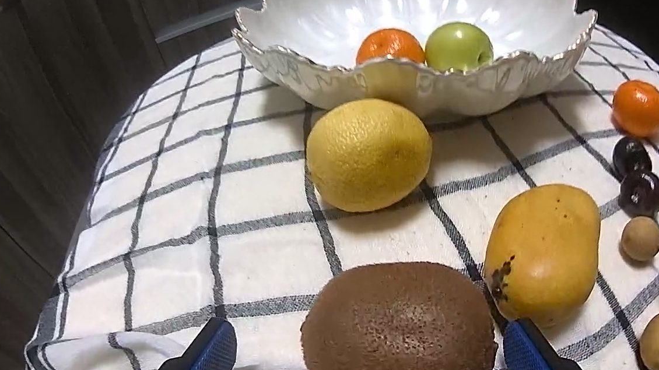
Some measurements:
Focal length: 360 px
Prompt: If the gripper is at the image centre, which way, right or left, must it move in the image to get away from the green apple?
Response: left

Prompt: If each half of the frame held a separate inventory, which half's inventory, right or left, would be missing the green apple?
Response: left

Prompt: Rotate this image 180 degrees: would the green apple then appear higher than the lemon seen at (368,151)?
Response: no

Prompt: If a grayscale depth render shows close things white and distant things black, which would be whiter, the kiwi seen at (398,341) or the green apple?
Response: the kiwi

